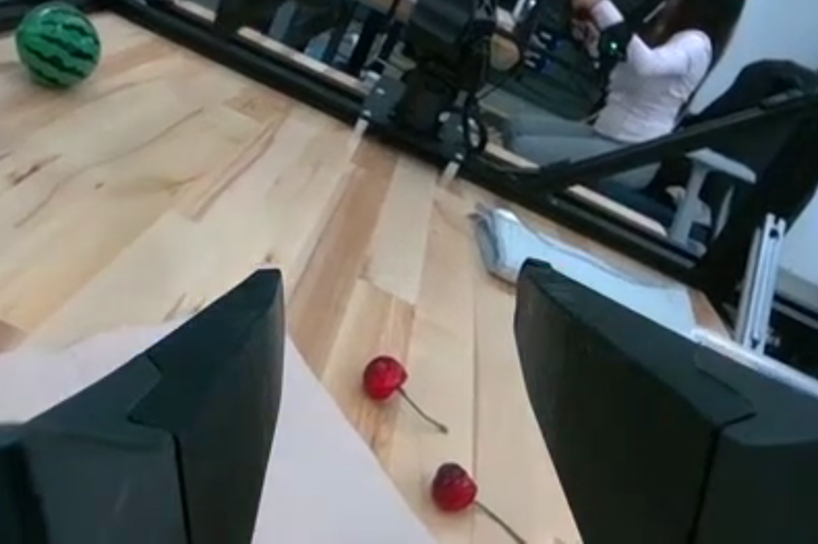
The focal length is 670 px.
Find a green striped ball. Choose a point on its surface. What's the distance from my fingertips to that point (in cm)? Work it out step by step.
Where the fingertips would meet: at (396, 295), depth ≈ 11.0 cm
Green striped ball: at (59, 44), depth ≈ 50.1 cm
Ahead = object depth - fingertip depth = 50.1 - 11.0 = 39.1 cm
Right of the fingertips ≈ -21.7 cm
Down from the fingertips ≈ -11.9 cm
Distance = sqrt(ahead^2 + right^2 + down^2) = sqrt(39.1^2 + (-21.7)^2 + (-11.9)^2) = 46.3 cm
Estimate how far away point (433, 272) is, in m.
0.51
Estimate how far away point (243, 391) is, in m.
0.08
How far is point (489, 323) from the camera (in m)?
0.48
